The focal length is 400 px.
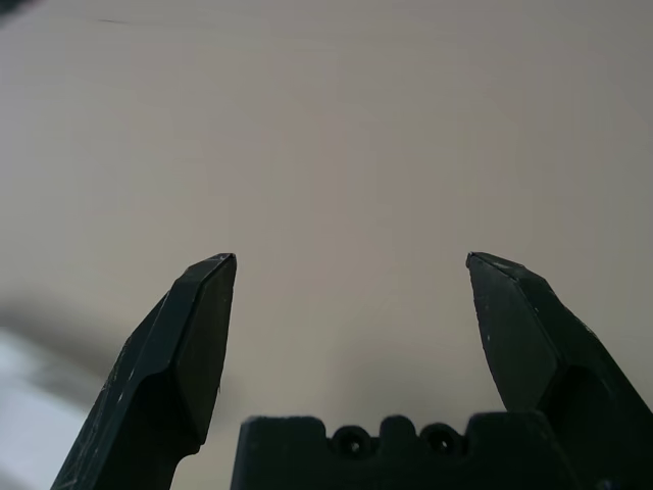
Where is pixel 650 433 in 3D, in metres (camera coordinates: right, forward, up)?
(0.054, 0.065, -0.031)

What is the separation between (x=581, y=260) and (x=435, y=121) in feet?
0.53

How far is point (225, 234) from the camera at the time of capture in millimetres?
299

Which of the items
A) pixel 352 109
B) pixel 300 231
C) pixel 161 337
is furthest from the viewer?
pixel 352 109

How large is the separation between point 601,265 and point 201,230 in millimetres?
265

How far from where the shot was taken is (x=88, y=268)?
0.973 feet

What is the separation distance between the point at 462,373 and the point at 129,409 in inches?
7.11

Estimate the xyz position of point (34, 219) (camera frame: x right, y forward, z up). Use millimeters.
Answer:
(-249, 348, 21)

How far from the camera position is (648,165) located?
270 millimetres

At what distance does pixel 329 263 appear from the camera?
267mm

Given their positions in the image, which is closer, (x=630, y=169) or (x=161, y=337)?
(x=161, y=337)

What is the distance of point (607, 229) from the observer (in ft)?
0.81

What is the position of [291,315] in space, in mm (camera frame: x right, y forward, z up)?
(-17, 248, -44)

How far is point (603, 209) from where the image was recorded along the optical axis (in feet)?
0.84

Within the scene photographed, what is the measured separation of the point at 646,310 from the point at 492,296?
164mm

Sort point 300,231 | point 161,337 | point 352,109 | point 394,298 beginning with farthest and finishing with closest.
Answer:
point 352,109
point 300,231
point 394,298
point 161,337

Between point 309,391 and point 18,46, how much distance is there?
728 mm

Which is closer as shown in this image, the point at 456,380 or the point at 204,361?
the point at 204,361

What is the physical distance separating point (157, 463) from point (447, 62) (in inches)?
16.34

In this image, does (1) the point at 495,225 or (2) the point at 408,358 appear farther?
(1) the point at 495,225

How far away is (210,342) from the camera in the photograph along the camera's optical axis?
0.322ft

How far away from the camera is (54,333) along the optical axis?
0.26 meters

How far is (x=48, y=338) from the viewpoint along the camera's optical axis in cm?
26.1
